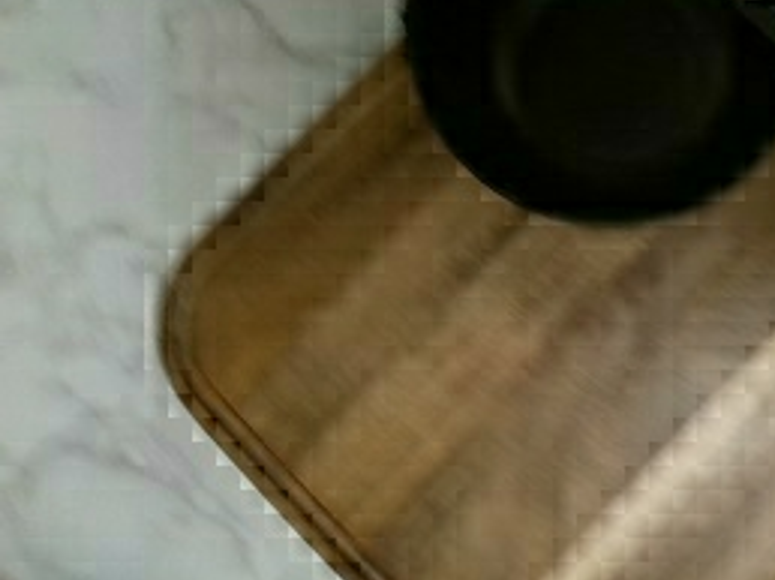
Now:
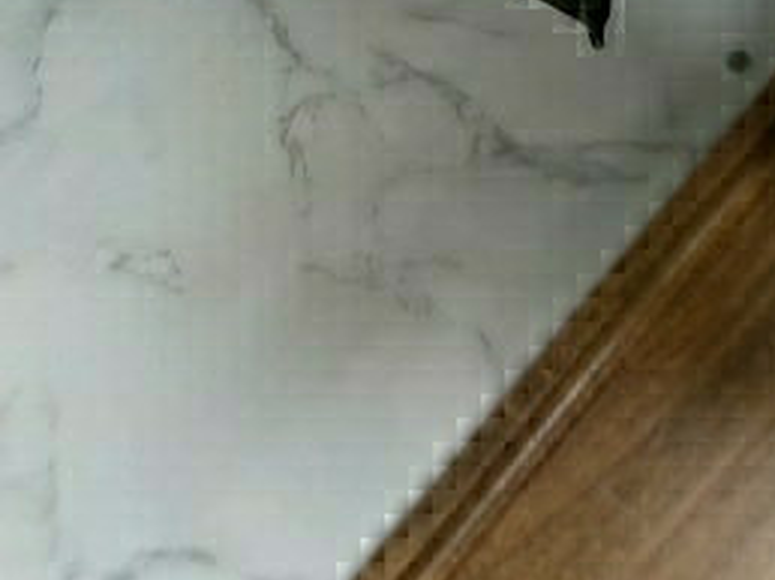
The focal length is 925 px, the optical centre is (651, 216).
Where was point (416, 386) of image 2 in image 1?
[227, 160]
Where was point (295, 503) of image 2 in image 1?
[166, 208]
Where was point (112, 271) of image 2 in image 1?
[75, 89]
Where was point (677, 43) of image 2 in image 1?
[376, 3]
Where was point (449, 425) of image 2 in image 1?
[242, 180]
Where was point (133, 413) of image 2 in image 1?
[86, 160]
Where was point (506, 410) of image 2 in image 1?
[267, 174]
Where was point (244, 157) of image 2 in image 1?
[146, 37]
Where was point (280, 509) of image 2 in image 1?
[158, 210]
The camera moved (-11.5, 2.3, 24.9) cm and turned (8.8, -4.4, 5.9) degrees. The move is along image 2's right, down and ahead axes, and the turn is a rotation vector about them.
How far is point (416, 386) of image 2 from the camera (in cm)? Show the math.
In image 1: (227, 160)
Lens distortion: small
Without the rotation = (227, 160) rotated by (-8.8, 4.4, -5.9) degrees = (312, 341)
Disparity in x = 312 - 416 = -104 px
Pixels from centre = 312 - 651 = -339 px
Depth = (focal length * move right - pixels from centre * move ahead) / disparity = (925 * (-11.5) - (-339) * 24.9) / (-104) = (-10637.5 - (-8441.1)) / (-104) = -2196.4 / (-104) = 21.1 cm
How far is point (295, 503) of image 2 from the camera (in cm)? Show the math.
In image 1: (166, 208)
Lens distortion: small
Without the rotation = (166, 208) rotated by (-8.8, 4.4, -5.9) degrees = (256, 394)
Disparity in y = 394 - 503 = -109 px
Pixels from centre = 394 - 216 = 178 px
Depth = (focal length * move down - pixels from centre * move ahead) / disparity = (925 * 2.3 - 178 * 24.9) / (-109) = (2127.5 - 4432.2) / (-109) = -2304.7 / (-109) = 21.1 cm
